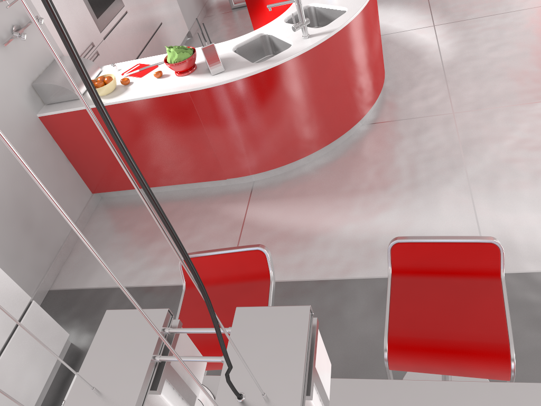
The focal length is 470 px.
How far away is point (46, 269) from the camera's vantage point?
3336 mm

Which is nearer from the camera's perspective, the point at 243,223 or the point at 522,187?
the point at 522,187

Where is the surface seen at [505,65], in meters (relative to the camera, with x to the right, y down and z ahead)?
(1.91, -1.12, 3.81)

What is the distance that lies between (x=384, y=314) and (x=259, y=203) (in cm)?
128

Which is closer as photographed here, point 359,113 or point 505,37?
point 359,113

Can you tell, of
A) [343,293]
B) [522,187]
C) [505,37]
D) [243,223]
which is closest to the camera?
[343,293]

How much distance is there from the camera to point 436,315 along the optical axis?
63.4 inches

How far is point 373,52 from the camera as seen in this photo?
3.54 metres

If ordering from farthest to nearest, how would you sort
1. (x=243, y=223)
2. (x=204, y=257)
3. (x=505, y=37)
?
(x=505, y=37) → (x=243, y=223) → (x=204, y=257)

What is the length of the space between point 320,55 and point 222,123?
2.62 feet

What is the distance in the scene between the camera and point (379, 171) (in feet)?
10.8

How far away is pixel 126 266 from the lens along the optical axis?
3287 millimetres

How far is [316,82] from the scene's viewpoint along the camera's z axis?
318 cm

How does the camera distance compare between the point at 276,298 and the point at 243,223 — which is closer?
the point at 276,298

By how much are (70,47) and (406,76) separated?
13.7 ft

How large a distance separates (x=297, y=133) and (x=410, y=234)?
3.54 ft

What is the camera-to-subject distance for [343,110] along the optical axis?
11.3ft

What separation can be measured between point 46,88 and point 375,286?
2.63 metres

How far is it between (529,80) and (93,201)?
11.7 ft

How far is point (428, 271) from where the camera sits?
1730 mm

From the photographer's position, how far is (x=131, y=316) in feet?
2.15

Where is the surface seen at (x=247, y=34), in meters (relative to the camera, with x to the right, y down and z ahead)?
(-0.17, -1.22, 3.41)

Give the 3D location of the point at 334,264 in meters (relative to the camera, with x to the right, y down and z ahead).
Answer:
(0.39, 0.37, 2.82)
